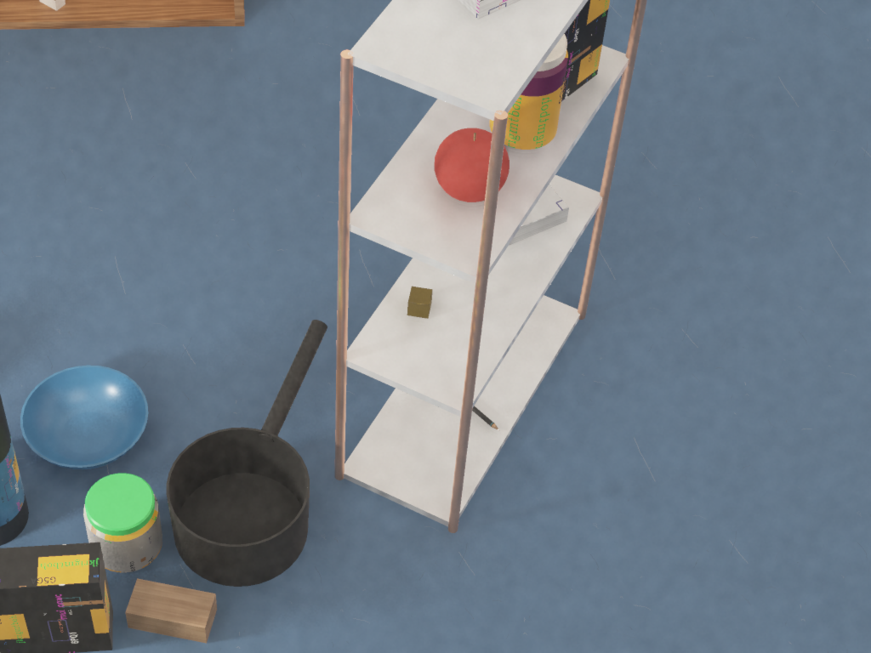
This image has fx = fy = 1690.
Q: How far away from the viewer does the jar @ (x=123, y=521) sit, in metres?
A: About 1.97 metres
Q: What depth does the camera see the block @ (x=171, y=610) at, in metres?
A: About 1.96 metres
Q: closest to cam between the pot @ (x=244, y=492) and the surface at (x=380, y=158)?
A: The pot @ (x=244, y=492)
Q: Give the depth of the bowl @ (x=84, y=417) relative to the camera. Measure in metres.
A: About 2.17 metres
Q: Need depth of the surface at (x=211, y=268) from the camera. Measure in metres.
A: About 2.34 metres
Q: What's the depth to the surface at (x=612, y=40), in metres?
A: About 2.69 metres
